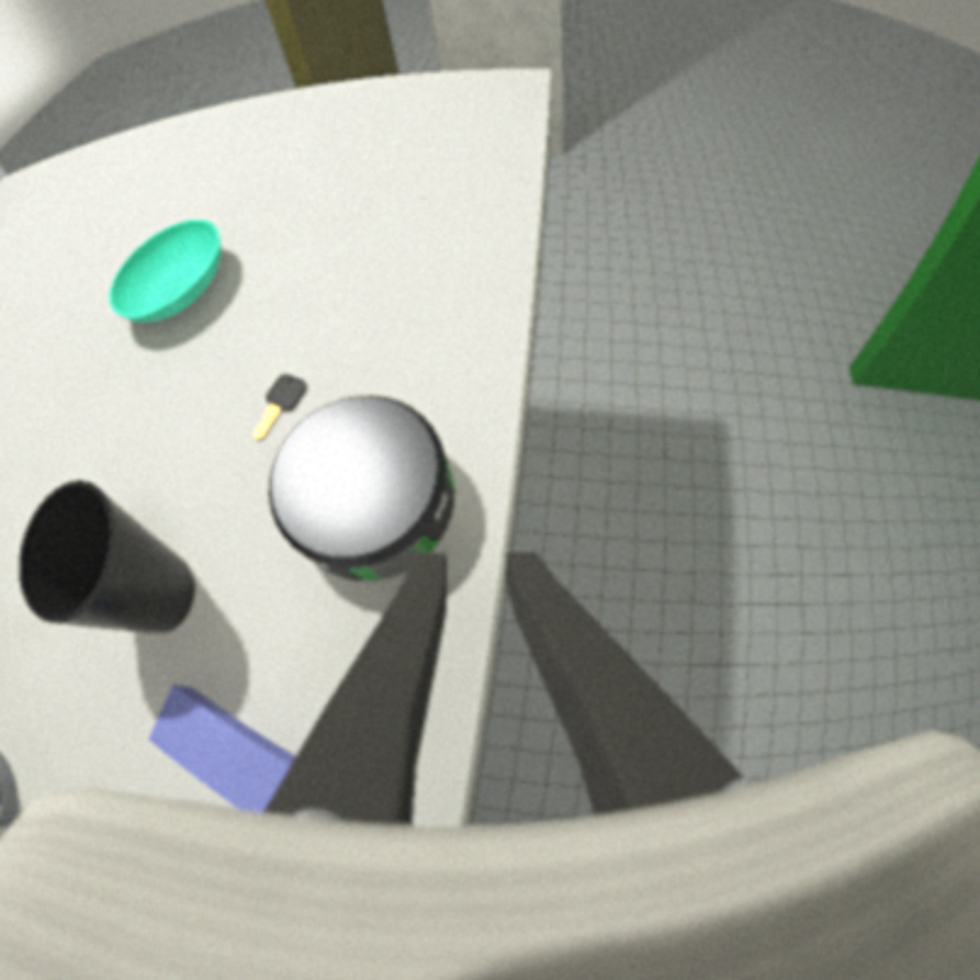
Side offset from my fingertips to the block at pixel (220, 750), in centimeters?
11.1 left
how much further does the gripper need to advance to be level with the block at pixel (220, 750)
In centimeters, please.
4.0
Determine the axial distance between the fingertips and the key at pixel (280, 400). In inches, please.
6.3
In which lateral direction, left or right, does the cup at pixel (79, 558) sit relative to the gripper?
left
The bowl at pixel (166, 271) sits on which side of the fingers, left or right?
left
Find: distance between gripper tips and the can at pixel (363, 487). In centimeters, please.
9.7
